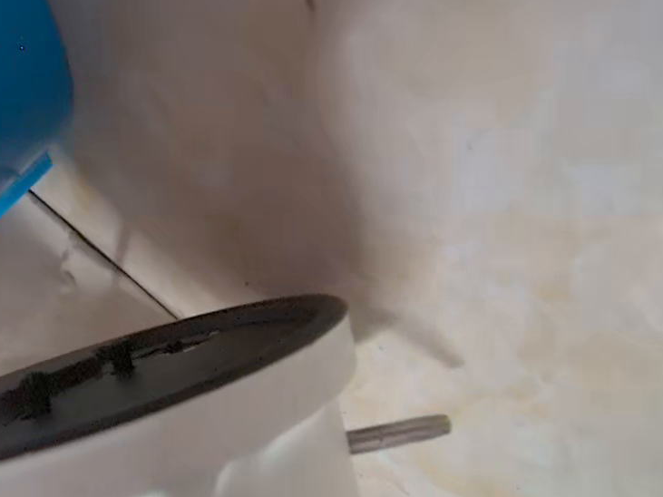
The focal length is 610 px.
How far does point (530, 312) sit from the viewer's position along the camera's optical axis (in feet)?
0.443

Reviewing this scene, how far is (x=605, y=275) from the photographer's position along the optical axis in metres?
0.121

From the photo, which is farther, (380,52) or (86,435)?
(380,52)

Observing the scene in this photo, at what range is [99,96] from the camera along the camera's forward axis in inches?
6.35

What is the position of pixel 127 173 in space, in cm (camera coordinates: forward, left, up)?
(18.0, 6.3, 2.2)

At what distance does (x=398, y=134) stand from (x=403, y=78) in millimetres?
11

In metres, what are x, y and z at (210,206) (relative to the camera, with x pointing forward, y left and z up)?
(0.167, 0.034, 0.011)

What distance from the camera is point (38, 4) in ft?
0.453

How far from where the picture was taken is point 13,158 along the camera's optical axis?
0.152 m

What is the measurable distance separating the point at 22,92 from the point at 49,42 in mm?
13

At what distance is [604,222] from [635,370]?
34 millimetres

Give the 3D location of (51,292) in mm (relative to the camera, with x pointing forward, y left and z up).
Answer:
(241, 120, -17)

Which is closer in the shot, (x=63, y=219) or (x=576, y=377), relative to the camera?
(x=576, y=377)

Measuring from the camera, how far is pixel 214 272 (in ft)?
0.625

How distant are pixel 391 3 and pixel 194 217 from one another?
0.090 metres

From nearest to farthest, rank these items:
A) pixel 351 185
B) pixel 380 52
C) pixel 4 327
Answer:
pixel 380 52 → pixel 351 185 → pixel 4 327

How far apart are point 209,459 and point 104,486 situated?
0.018m

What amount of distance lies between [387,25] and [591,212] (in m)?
0.043

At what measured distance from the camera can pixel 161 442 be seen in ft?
0.304

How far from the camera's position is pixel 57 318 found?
0.237 metres

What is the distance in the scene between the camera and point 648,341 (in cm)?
12.6

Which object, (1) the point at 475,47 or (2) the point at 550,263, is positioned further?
(2) the point at 550,263

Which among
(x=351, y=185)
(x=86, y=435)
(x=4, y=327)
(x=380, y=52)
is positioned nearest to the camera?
(x=86, y=435)
